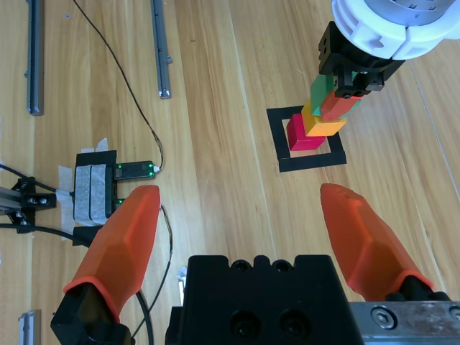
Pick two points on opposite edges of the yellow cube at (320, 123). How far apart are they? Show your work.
Physical size: about 5.0 cm
Opposite edges: (302, 114), (336, 132)
Size in the image = sqrt((336 - 302)^2 + (132 - 114)^2) = 38 px
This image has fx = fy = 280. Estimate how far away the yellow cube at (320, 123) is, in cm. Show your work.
Depth = focal length * physical size / size in the image = 280 * 5.0 / 38 = 36.8 cm
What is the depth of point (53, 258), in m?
0.363
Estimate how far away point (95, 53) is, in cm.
44.1
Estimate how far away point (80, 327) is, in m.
0.073
